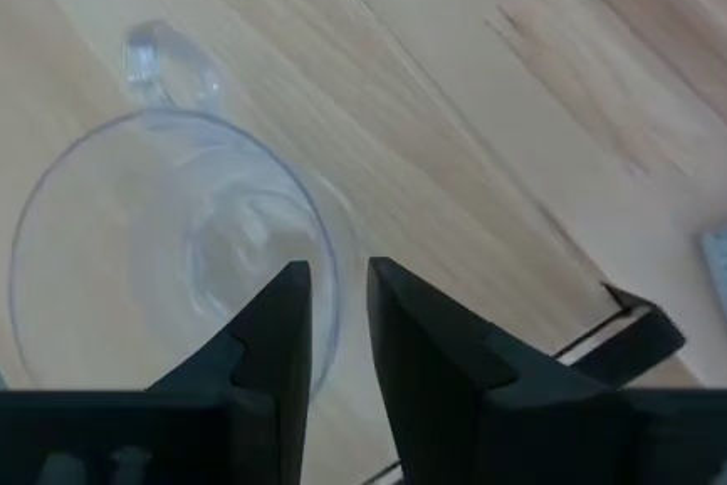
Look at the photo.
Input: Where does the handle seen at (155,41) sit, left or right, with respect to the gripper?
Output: left
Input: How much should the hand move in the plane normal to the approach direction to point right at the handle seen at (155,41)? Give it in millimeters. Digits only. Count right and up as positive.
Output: -59, 38
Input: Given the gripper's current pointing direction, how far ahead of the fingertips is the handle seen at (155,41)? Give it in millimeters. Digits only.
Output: 112
